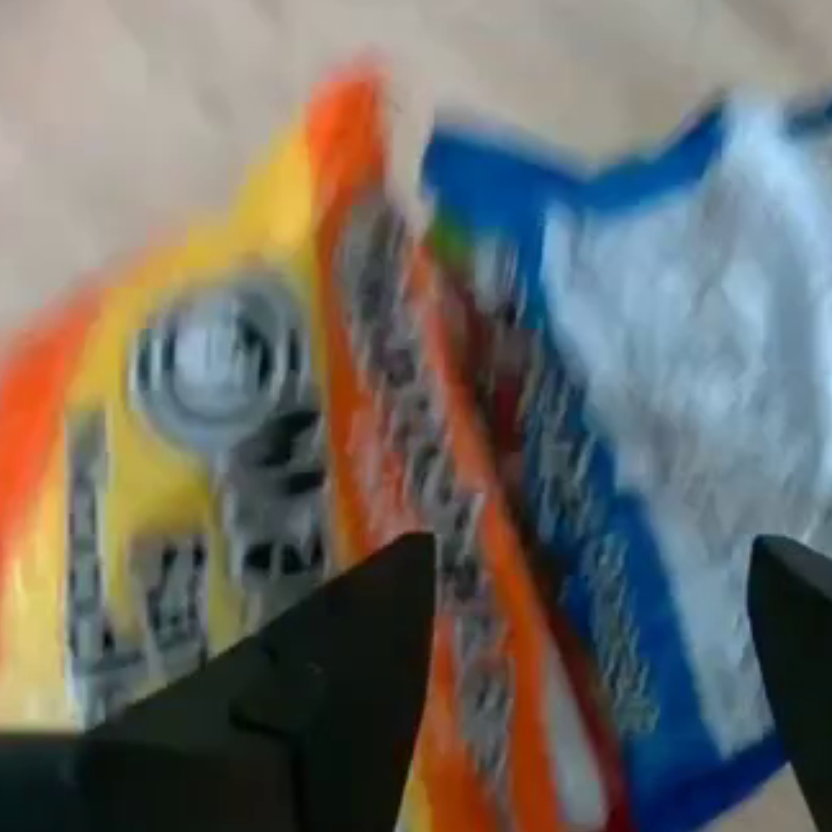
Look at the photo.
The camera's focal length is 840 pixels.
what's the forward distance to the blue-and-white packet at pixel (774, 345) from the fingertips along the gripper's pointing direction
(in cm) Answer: Around 4.3 cm to go.
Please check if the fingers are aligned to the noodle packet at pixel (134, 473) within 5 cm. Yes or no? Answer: No.
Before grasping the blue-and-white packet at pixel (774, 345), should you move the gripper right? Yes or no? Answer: Yes.
